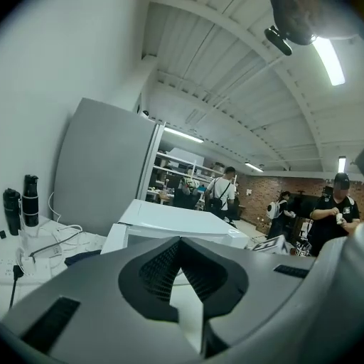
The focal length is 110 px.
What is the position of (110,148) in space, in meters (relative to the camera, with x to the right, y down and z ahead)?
(-0.407, -0.191, 0.528)

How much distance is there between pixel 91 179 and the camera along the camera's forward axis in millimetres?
500

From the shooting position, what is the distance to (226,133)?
3.002 metres

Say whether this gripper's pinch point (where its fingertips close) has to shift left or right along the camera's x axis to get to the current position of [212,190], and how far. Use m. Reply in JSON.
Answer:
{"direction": "right", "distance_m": 0.586}

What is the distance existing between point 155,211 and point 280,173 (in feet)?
17.774

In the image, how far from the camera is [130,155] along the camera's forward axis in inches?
23.13

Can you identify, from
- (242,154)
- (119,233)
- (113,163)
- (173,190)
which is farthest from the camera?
(242,154)

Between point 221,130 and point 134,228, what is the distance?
339.4 cm

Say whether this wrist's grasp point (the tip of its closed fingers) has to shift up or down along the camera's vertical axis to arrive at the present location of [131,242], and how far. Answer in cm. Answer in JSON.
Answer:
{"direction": "down", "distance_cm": 12.5}

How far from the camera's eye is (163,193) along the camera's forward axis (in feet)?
8.815

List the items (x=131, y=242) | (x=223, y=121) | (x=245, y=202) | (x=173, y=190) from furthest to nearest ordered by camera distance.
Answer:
(x=245, y=202) → (x=173, y=190) → (x=223, y=121) → (x=131, y=242)

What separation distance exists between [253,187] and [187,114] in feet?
14.941

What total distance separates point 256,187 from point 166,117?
16.375ft

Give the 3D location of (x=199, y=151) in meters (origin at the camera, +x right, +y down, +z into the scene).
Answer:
(0.696, -1.212, 4.186)

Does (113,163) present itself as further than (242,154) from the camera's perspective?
No

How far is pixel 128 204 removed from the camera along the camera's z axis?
0.616 m

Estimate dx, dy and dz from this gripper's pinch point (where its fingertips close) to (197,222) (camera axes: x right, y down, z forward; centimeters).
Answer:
(5.3, 11.0, 30.9)

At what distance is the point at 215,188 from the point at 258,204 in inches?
157.83

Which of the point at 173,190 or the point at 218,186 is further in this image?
the point at 173,190

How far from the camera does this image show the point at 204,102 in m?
1.980

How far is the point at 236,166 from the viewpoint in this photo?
478.8 cm

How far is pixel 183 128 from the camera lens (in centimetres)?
341.8

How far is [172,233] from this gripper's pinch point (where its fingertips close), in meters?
0.220

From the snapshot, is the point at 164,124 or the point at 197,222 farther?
the point at 164,124

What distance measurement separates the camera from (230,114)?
6.921 feet

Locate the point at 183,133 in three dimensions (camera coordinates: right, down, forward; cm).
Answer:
(4.9, -136.1, 289.4)

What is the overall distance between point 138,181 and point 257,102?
93.98 inches
